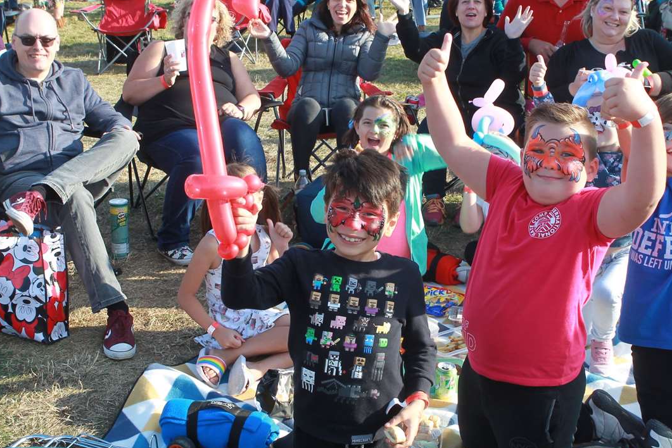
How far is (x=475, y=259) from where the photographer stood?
2.64 metres

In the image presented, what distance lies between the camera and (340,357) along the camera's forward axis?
8.28 ft

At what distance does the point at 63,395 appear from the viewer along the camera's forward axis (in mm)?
3581

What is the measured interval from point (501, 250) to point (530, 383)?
0.39 meters

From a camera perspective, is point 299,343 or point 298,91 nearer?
point 299,343

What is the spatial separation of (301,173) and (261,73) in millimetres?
4321

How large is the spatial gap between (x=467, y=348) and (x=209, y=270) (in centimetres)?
154

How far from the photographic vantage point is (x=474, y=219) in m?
3.27

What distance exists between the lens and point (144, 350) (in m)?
3.98

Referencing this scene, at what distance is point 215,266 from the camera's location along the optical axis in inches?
148

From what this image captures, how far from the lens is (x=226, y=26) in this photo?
16.5ft

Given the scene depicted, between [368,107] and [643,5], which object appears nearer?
[368,107]

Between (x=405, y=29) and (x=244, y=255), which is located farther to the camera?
(x=405, y=29)

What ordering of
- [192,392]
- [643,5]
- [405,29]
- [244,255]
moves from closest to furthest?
[244,255] < [192,392] < [405,29] < [643,5]

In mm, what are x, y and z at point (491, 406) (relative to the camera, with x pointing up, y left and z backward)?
(-552, -471, -2579)

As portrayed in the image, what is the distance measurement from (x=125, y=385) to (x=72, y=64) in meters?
6.92

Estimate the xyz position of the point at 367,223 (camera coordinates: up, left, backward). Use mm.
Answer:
(1, -90, -2474)

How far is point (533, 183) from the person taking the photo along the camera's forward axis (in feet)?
7.72

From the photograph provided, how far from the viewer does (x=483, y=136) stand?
3.44m

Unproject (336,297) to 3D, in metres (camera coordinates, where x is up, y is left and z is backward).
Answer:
(-0.22, 0.00, -2.53)

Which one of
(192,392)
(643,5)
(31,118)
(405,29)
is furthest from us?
(643,5)

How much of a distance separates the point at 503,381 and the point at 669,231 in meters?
0.76

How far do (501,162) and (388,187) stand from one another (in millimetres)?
359
